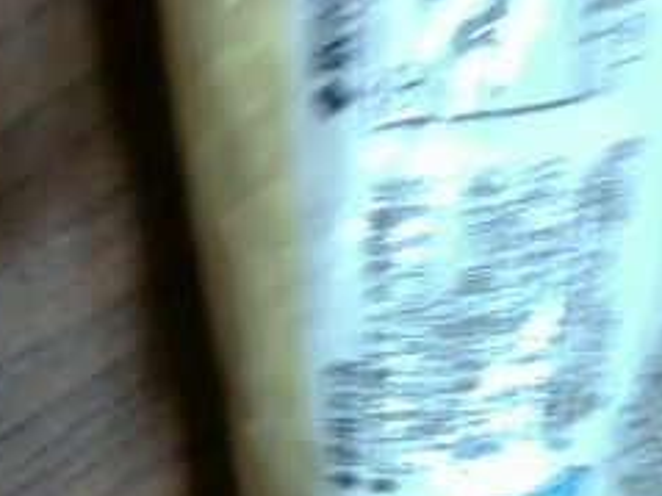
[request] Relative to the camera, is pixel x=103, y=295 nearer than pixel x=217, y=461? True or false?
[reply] True
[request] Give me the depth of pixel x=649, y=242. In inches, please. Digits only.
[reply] 5.2
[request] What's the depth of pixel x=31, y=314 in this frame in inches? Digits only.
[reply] 4.2
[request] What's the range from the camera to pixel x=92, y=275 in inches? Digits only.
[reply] 4.2
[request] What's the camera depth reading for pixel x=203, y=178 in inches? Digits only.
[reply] 4.0
